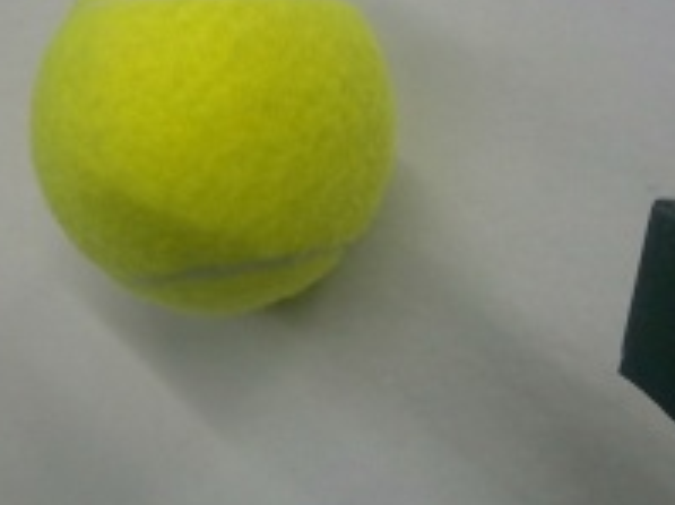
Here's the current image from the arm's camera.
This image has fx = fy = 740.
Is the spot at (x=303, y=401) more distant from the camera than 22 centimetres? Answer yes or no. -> no
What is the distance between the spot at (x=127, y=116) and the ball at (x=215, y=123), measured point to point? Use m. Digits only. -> 0.013
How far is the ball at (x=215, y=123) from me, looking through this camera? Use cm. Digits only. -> 10.4
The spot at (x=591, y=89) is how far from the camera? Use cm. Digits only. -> 15.7
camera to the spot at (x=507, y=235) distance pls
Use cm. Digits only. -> 14.8
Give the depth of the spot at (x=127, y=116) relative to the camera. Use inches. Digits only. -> 4.1
